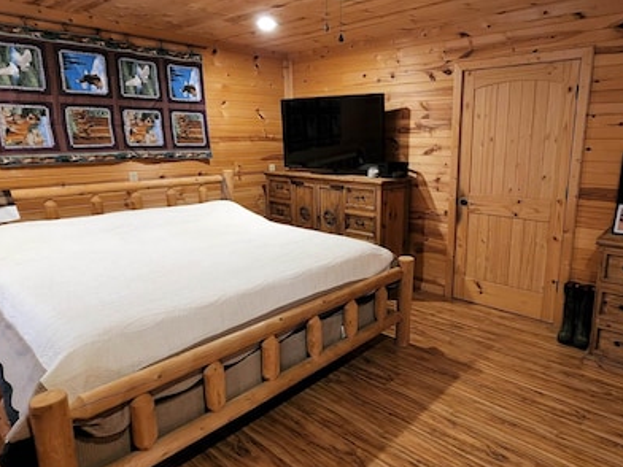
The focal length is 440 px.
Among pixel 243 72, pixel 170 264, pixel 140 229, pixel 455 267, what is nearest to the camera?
pixel 170 264

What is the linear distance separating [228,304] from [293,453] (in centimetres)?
81

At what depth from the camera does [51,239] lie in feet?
9.81

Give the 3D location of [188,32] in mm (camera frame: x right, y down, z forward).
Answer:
(-1092, -1845, 4140)

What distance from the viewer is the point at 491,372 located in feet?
8.95

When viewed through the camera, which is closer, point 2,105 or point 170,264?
point 170,264

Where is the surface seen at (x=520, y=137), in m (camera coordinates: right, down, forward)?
(1.69, -0.78, 3.31)

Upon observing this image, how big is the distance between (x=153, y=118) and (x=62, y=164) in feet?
2.70

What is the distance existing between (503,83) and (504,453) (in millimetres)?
2702

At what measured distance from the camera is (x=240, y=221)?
360 centimetres

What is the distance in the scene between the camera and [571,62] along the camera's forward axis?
9.60 feet

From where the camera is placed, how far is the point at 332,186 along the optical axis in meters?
4.13

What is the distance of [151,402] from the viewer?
177 cm

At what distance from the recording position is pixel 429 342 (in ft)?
10.3

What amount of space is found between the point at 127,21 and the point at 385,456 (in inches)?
151

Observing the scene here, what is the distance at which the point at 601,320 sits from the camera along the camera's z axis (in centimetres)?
266

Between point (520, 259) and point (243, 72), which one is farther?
point (243, 72)

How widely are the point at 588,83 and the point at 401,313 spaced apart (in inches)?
82.9

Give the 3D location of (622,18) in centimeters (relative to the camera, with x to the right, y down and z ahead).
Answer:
(207, -144, 264)

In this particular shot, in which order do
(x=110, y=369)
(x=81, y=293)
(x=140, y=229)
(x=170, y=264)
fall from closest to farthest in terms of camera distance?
(x=110, y=369) → (x=81, y=293) → (x=170, y=264) → (x=140, y=229)

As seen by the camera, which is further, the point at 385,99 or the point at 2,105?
the point at 385,99

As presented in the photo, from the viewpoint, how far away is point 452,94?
145 inches

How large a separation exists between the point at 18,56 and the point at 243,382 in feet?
9.71
